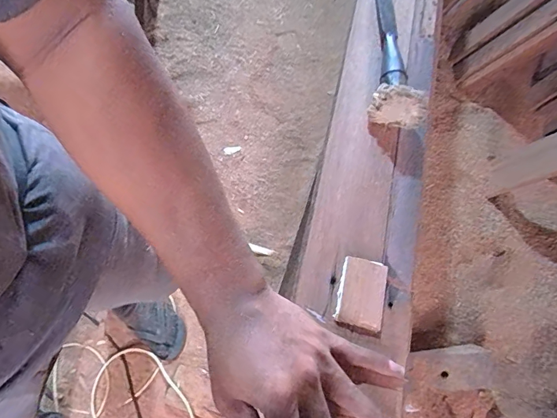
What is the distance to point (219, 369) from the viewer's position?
0.32 meters

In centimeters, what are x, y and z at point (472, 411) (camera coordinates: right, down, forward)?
(40.7, 42.6, 87.0)

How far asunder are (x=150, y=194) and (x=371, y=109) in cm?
25.6

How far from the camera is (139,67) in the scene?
27.2 centimetres

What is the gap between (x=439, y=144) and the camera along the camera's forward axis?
1.06 meters

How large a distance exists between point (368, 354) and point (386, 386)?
1.41 inches

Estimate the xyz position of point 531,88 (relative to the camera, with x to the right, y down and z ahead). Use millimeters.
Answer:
(648, -310, 1064)

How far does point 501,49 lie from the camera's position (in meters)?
1.08

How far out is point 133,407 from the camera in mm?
1099

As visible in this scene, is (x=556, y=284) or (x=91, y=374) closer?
(x=556, y=284)

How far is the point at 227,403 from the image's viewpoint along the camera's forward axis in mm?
319

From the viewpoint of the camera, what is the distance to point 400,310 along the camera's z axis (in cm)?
38.7

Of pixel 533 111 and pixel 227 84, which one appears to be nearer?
pixel 533 111

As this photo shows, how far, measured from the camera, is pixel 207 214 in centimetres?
31.8

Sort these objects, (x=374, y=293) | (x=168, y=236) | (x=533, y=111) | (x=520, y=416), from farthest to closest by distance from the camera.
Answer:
1. (x=533, y=111)
2. (x=520, y=416)
3. (x=374, y=293)
4. (x=168, y=236)

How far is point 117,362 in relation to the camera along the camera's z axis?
113.4 cm

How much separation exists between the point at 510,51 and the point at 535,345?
0.72 meters

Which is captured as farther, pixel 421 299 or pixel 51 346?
pixel 421 299

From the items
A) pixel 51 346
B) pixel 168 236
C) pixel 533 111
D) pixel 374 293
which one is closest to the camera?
pixel 168 236

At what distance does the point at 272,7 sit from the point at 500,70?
33.55 inches

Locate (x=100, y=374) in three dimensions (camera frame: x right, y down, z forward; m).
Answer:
(-0.482, 0.449, 1.126)

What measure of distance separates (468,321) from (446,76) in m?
0.69

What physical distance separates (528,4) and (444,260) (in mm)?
637
